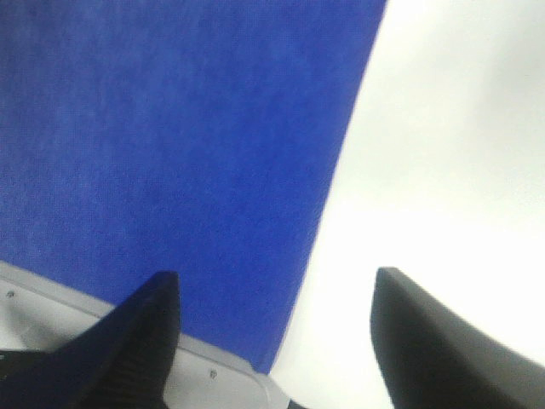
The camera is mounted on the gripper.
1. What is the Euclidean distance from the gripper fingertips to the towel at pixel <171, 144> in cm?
15.7 cm.
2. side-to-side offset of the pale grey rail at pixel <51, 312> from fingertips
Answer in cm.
15.1 cm left.
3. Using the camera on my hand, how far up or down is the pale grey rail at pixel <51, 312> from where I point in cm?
11.4 cm down.
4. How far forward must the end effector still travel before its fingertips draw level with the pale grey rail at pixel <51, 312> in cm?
15.2 cm.
